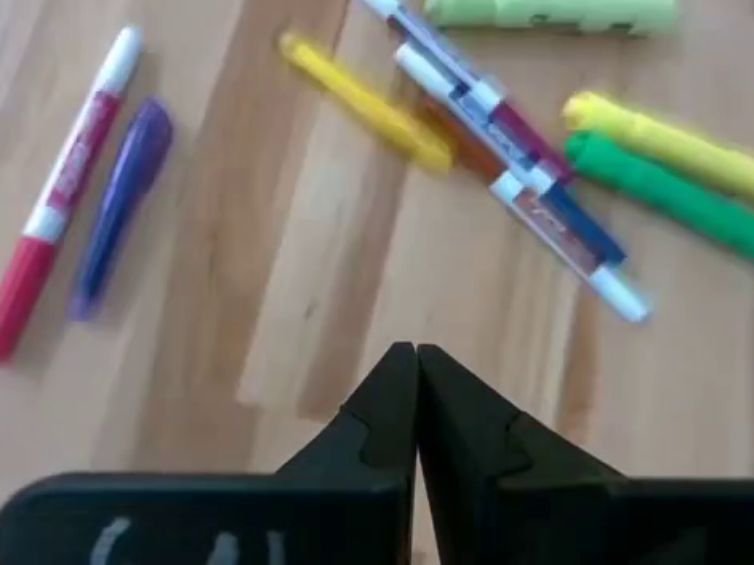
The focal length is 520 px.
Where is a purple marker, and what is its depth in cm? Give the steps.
Pixel: (149, 138)
Endpoints: (72, 318), (162, 107)
Apparent size = sqrt((162 - 72)^2 + (318 - 107)^2) = 229 px
Actual size ≈ 8.7 cm
Depth = focal length * actual size / apparent size = 520 * 8.7 / 229 = 19.8 cm
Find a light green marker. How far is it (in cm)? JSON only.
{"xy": [593, 12], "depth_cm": 24.2}
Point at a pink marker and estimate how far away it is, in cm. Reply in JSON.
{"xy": [31, 261], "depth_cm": 18.2}
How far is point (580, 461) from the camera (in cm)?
6.1
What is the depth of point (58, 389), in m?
0.187
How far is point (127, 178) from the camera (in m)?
0.195
